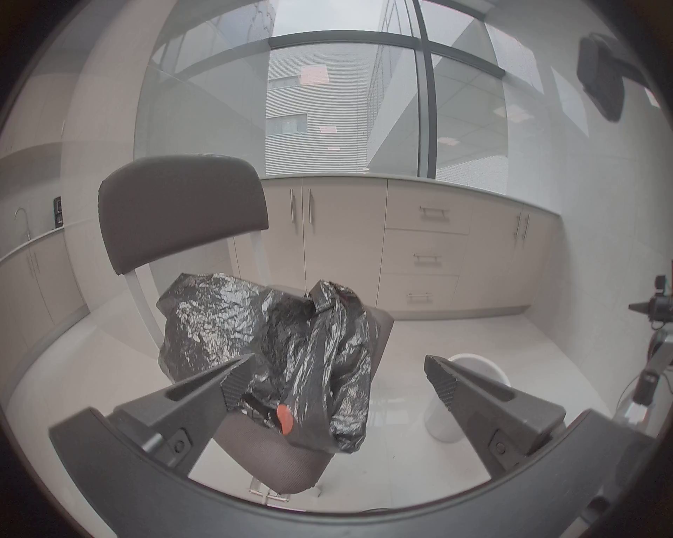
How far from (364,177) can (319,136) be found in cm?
71.3

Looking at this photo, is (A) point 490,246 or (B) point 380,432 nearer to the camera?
(B) point 380,432

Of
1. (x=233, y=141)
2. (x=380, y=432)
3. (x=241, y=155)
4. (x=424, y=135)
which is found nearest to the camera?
(x=380, y=432)

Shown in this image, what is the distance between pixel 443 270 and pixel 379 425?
770 millimetres

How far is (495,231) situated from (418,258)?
474 millimetres

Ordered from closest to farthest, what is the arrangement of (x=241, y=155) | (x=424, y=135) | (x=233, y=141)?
(x=233, y=141) → (x=241, y=155) → (x=424, y=135)

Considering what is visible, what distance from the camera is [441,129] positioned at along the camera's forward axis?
3.175 feet

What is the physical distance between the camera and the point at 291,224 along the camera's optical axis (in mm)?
818

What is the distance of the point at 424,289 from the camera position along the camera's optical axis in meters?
0.915

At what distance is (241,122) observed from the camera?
0.794 metres

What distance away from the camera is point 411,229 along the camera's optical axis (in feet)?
2.627

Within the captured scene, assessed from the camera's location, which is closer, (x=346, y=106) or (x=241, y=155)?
(x=241, y=155)

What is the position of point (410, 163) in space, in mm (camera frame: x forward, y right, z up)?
(1155, 547, 783)

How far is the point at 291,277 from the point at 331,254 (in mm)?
246

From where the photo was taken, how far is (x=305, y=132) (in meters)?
1.102

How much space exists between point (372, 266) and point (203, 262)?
0.783 metres

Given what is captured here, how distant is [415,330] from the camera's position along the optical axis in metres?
0.976

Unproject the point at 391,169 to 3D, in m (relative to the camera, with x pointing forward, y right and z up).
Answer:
(1.183, 0.399, 0.729)

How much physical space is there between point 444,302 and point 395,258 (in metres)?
0.415

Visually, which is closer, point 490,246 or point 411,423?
point 411,423

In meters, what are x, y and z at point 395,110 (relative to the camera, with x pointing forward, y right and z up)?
(0.996, 0.425, 1.140)

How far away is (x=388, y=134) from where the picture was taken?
3.546ft

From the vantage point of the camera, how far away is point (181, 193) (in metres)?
0.266
